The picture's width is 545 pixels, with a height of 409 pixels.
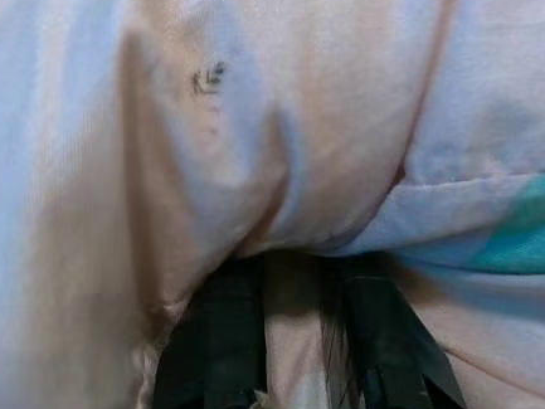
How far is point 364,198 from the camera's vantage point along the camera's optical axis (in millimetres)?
76

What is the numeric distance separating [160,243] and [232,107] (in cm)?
2.2

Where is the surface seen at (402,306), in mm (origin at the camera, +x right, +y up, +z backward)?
(19, -15, -76)

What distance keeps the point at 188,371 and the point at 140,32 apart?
44 millimetres

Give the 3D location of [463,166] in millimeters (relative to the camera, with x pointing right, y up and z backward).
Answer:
(27, 5, -74)

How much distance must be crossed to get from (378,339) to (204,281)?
0.026 metres

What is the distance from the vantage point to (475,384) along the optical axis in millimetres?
85

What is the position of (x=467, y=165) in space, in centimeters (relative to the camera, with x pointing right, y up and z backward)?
(2.7, 0.6, -7.4)

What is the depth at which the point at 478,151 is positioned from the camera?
0.073 metres

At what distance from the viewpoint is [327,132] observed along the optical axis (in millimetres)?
70

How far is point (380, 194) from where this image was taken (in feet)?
0.254

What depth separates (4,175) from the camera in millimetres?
65

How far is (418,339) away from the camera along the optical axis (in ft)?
0.235

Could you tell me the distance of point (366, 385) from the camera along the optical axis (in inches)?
2.68

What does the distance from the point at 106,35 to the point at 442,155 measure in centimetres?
4.9

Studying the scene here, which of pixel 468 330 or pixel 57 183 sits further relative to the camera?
pixel 468 330

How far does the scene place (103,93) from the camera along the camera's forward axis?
0.064 m

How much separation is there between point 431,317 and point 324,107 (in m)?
0.042
